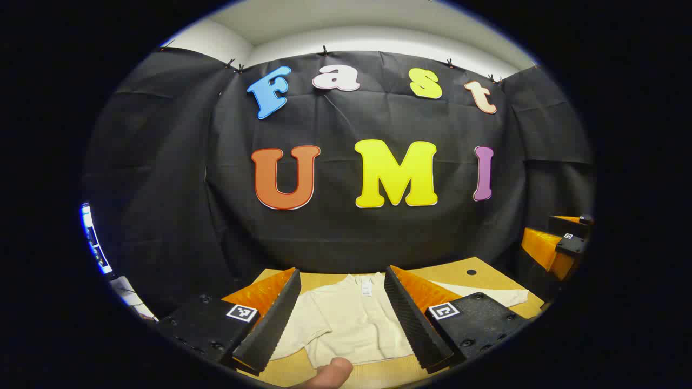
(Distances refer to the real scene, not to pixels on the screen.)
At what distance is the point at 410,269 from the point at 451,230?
281 millimetres

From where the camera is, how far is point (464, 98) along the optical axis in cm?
63.7

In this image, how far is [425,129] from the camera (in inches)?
26.03

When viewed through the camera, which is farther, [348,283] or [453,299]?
[348,283]

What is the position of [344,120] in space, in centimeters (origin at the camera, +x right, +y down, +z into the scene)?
(-0.3, -37.7, 67.4)

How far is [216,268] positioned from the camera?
662 mm

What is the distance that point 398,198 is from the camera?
67.0 centimetres

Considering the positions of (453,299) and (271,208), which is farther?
(271,208)

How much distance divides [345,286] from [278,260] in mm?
344

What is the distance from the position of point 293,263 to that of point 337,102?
2.835 ft

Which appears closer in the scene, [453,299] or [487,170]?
[453,299]

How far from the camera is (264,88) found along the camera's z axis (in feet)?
2.191

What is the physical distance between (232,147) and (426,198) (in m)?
0.928

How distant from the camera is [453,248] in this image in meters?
0.682

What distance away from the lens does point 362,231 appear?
2.268 feet

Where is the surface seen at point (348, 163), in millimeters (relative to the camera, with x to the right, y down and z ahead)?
(16, -157, 677)

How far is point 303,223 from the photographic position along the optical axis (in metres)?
0.704
